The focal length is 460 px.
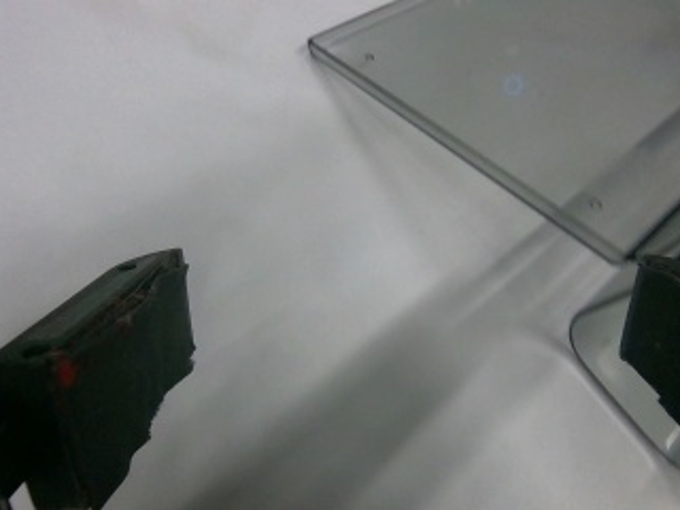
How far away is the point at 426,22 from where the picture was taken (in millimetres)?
180

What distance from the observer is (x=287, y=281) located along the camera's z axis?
0.132 meters

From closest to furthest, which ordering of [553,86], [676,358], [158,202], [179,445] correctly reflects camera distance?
[676,358] < [179,445] < [158,202] < [553,86]

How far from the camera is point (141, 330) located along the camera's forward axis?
2.94 inches

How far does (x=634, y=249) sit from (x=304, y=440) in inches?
5.03

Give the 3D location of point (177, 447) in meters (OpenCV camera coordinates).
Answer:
(-0.039, 0.046, 0.112)

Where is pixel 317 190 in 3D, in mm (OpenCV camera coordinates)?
(-7, -20, 144)

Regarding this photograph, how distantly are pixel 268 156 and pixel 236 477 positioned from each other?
0.091 metres

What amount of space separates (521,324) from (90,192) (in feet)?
0.431

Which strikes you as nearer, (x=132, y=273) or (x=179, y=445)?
(x=132, y=273)

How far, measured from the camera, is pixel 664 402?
0.079 m

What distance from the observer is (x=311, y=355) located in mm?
125

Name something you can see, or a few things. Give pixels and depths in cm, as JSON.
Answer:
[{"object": "lid", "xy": [551, 96], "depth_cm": 17.7}]

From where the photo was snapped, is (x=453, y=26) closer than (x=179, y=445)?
No

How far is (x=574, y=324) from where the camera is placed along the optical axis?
0.140m

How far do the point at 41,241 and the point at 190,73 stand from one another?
69mm

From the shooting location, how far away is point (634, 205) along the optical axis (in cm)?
16.3

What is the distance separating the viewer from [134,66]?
0.150 meters
